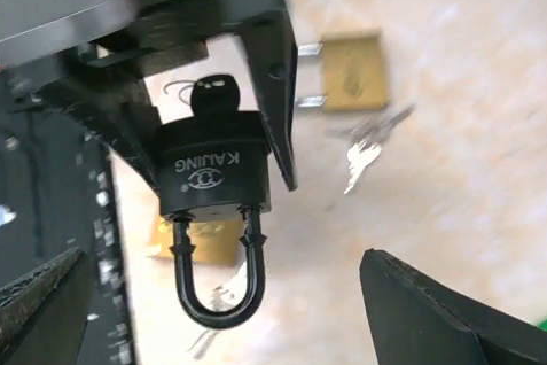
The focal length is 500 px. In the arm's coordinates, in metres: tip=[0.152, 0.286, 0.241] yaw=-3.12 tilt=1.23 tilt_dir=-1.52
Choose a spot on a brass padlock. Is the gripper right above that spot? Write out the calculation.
Brass padlock: at (349, 54)
Going straight down, the gripper lands at: (247, 298)
Gap right in the image ≈ 0.077 m
Gap up in the image ≈ 0.214 m
Image right, in the arm's axes = (cos(yaw), sin(yaw)) = (cos(-3.12), sin(-3.12)) = (-1.000, -0.022)
Image up, in the arm's axes = (-sin(yaw), cos(yaw)) = (0.022, -1.000)
Move = gap right × image right + gap up × image up = 0.077 × (-1.000, -0.022) + 0.214 × (0.022, -1.000) = (-0.072, -0.216) m
Goal = tip + move = (0.152, 0.286) + (-0.072, -0.216) = (0.080, 0.070) m
Length of the move = √((-0.072)² + (-0.216)²) = 0.228 m
Lined up (within 0.02 m)? 0.228 ≥ 0.02, so no
